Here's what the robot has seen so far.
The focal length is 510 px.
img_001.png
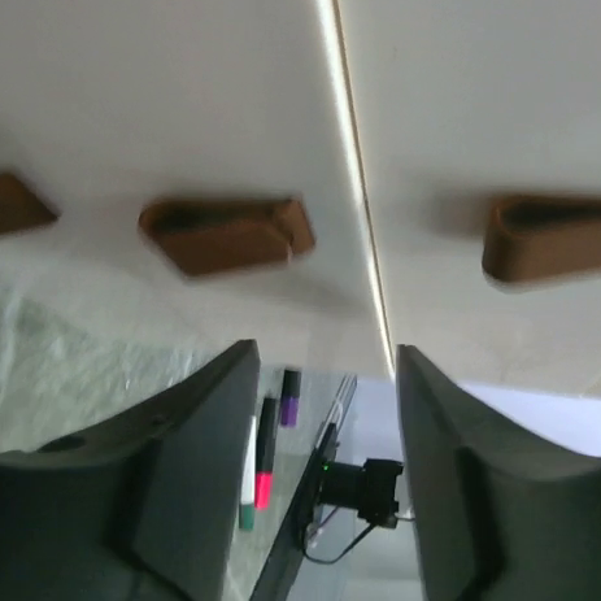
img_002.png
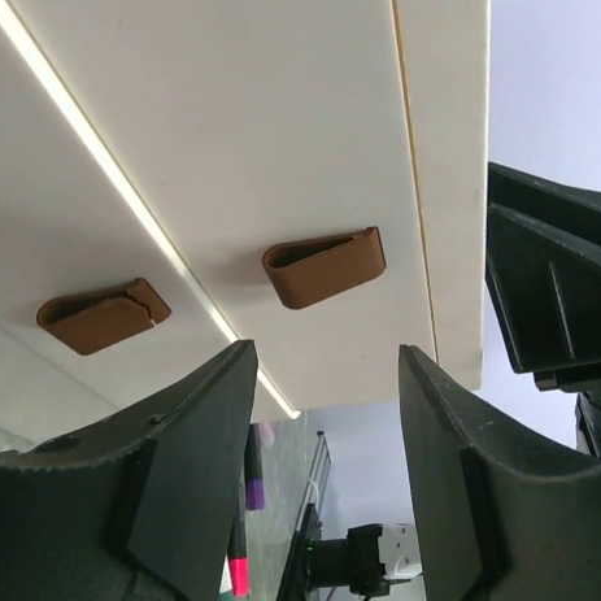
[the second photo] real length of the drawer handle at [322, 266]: 37 millimetres
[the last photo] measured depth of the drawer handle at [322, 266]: 155 millimetres
